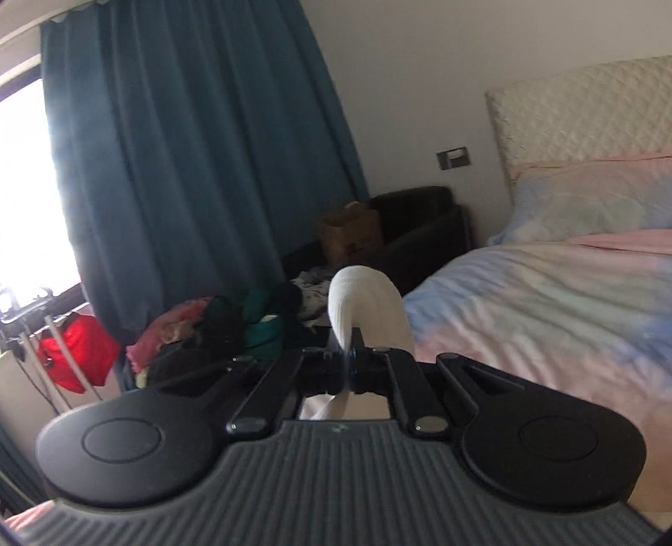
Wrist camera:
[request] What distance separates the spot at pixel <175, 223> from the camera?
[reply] 129 centimetres
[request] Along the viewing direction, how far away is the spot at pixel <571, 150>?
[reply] 75 centimetres
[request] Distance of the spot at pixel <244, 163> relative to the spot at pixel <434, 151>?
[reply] 90 centimetres
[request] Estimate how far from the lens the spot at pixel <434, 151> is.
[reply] 134 centimetres
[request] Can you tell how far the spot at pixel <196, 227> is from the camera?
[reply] 134 centimetres
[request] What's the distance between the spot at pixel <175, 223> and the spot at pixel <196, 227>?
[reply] 10 centimetres
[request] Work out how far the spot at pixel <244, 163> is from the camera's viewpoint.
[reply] 142 centimetres
